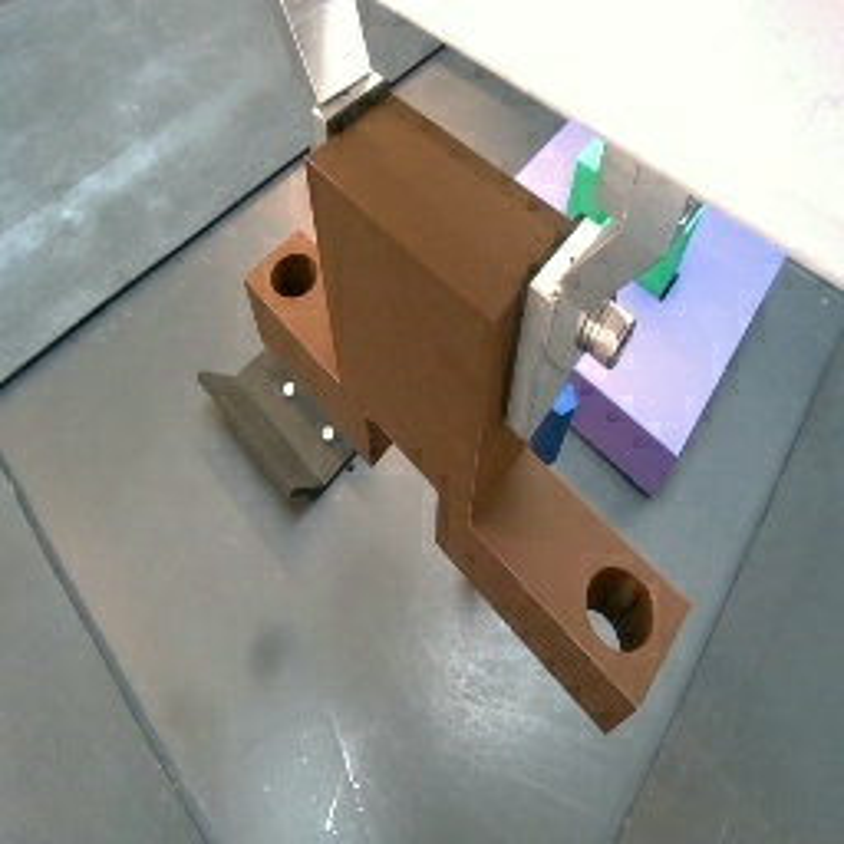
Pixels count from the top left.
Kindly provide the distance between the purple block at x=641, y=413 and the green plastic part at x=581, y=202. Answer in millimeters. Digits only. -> 153
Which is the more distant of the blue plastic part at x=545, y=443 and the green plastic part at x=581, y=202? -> green plastic part
